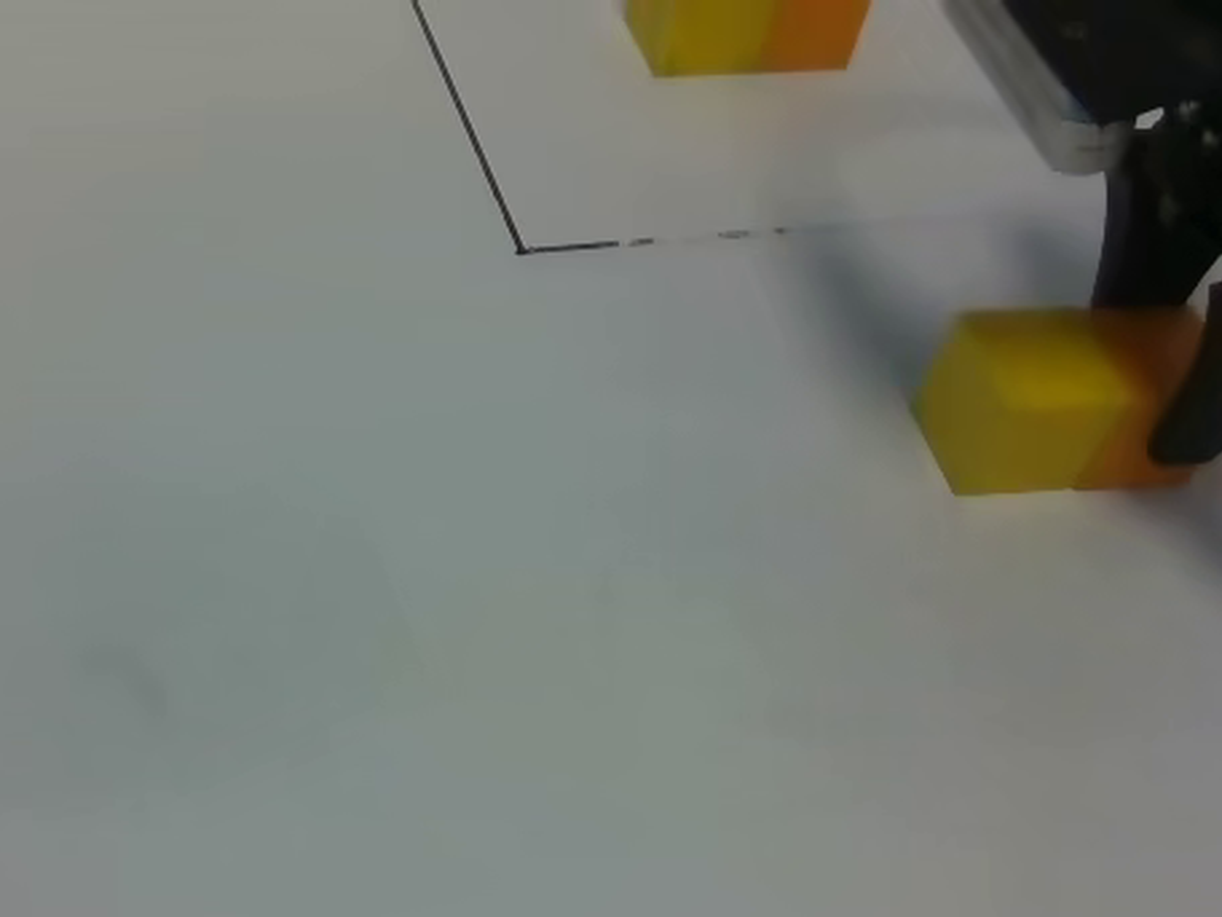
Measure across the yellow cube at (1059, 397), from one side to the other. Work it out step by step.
Real span ≈ 5.2 cm
Edge pixels: (1059, 308), (1061, 488)
Span in pixels = √((1061 − 1059)² + (488 − 308)²) = 180 px
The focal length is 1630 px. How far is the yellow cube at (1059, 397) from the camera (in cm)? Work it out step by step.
Depth = focal length × real span / span in pixels = 1630 × 5.2 / 180 = 47.1 cm
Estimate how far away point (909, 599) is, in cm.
45.9
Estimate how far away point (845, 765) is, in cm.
42.5
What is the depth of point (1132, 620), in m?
0.458
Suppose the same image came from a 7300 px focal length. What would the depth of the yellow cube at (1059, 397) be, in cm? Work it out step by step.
Depth = focal length × real span / span in pixels = 7300 × 5.2 / 180 = 210.9 cm
